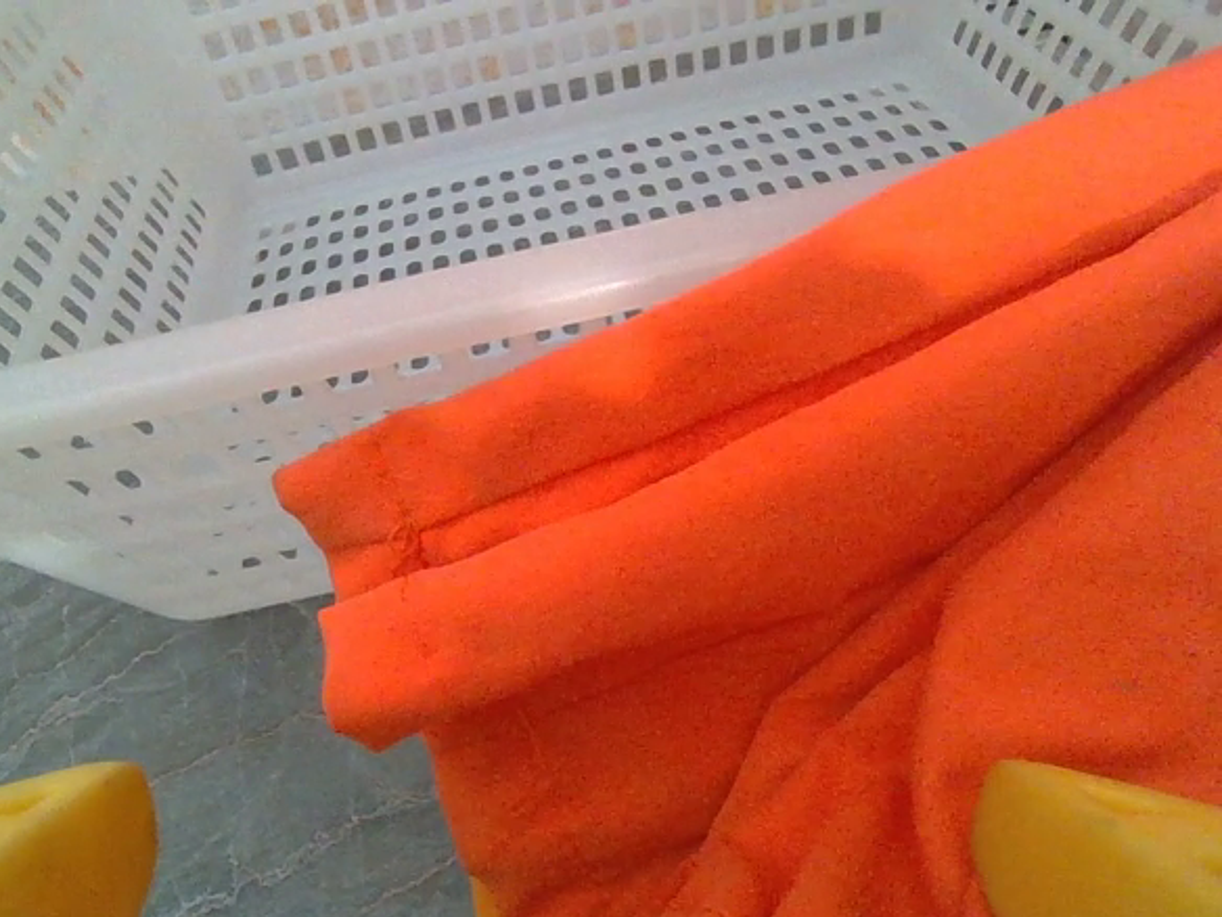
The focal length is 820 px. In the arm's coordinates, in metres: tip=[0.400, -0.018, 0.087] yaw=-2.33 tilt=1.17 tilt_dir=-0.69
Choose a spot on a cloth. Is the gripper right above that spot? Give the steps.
Cloth: at (716, 710)
Going straight down, the gripper lands at: (611, 900)
Offset right in the picture ≈ 0.020 m
Offset up in the picture ≈ 0.020 m
Picture right, in the arm's axes = (cos(yaw), sin(yaw)) = (cos(-2.33), sin(-2.33)) = (-0.688, -0.725)
Picture up, in the arm's axes = (-sin(yaw), cos(yaw)) = (0.725, -0.688)
Move = offset right * picture right + offset up * picture up = 0.020 * (-0.688, -0.725) + 0.020 * (0.725, -0.688) = (0.001, -0.028) m
Target = tip + move = (0.400, -0.018) + (0.001, -0.028) = (0.401, -0.046) m
Distance to move = sqrt(0.001^2 + (-0.028)^2) = 0.028 m
Lined up (within 0.02 m)? 0.028 >= 0.02, so no
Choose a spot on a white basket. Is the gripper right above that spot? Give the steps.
White basket: at (118, 172)
Going straight down, the gripper lands at: (611, 900)
Offset right in the picture ≈ -0.142 m
Offset up in the picture ≈ 0.210 m
Picture right, in the arm's axes = (cos(yaw), sin(yaw)) = (cos(-2.33), sin(-2.33)) = (-0.688, -0.725)
Picture up, in the arm's axes = (-sin(yaw), cos(yaw)) = (0.725, -0.688)
Move = offset right * picture right + offset up * picture up = -0.142 * (-0.688, -0.725) + 0.210 * (0.725, -0.688) = (0.250, -0.042) m
Target = tip + move = (0.400, -0.018) + (0.250, -0.042) = (0.650, -0.060) m
Distance to move = sqrt(0.250^2 + (-0.042)^2) = 0.254 m
Lined up (within 0.02 m)? 0.254 >= 0.02, so no
